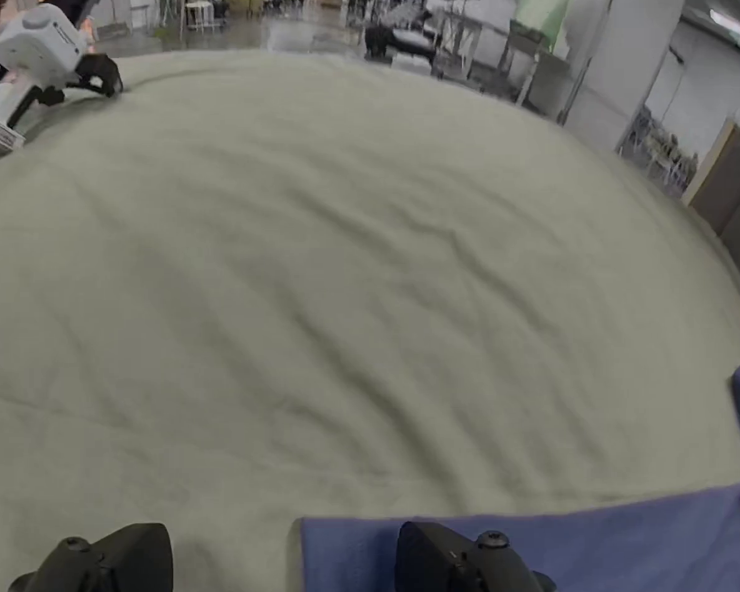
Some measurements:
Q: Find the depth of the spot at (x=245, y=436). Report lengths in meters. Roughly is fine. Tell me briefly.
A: The spot at (x=245, y=436) appears at a camera distance of 0.12 m.
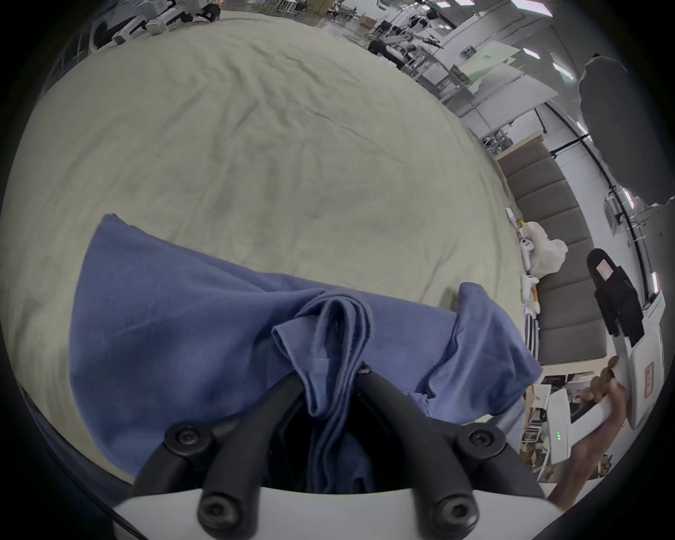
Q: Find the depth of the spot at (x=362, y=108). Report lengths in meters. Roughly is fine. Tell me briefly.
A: The spot at (x=362, y=108) appears at a camera distance of 0.22 m.
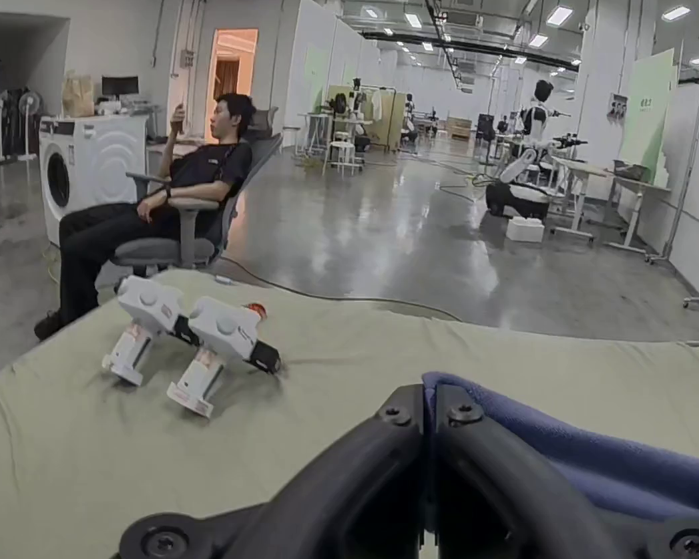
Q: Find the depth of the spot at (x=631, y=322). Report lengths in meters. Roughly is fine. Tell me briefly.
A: The spot at (x=631, y=322) appears at a camera distance of 1.83 m.
